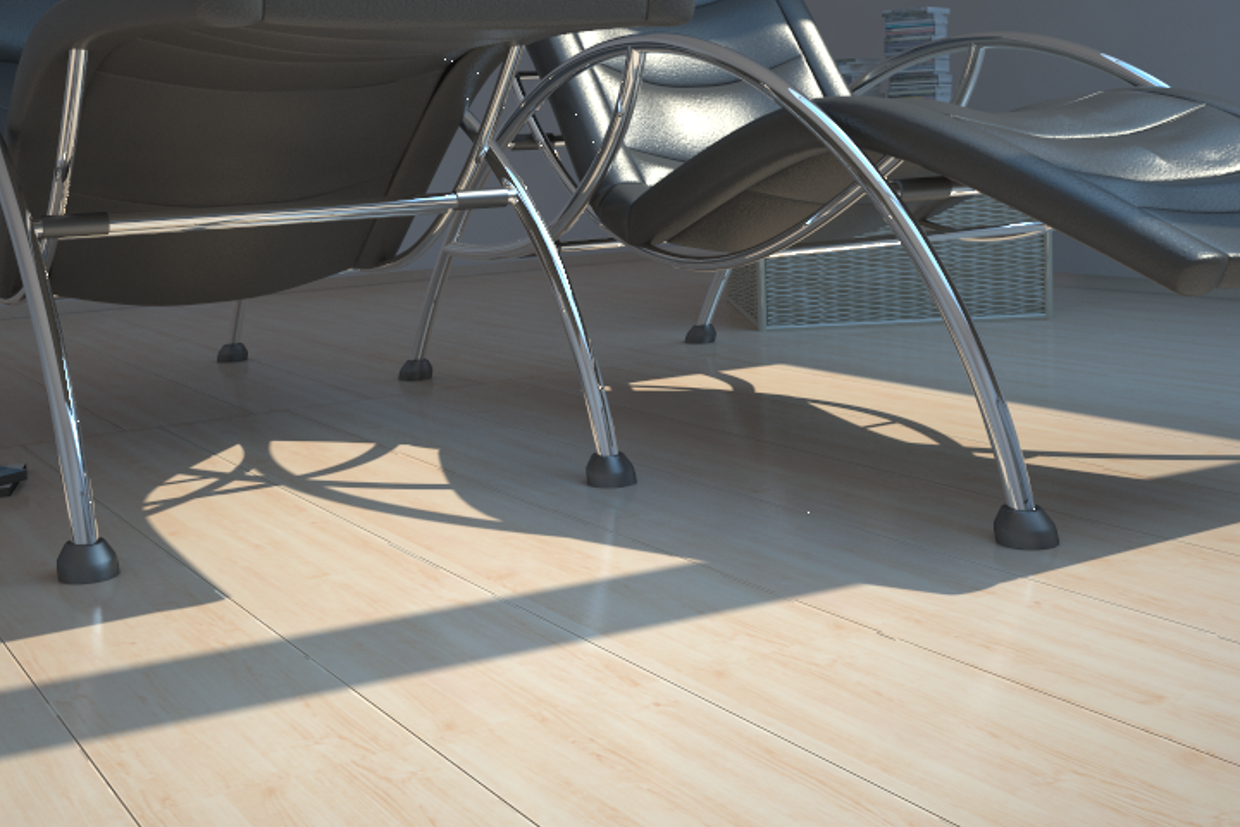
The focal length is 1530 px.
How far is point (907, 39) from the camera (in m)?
3.94
